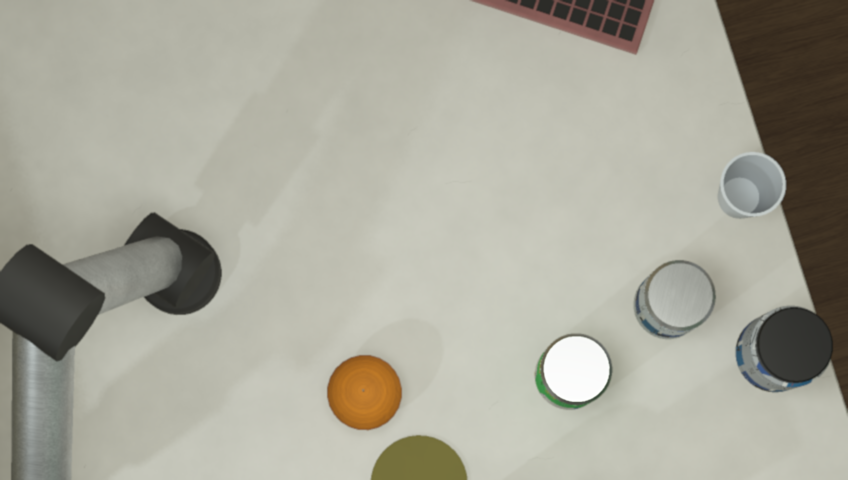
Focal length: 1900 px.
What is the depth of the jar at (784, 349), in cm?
194.7
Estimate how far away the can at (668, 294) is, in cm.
195.4
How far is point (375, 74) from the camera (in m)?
2.098
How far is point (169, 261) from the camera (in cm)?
186.8
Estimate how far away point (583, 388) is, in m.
1.941
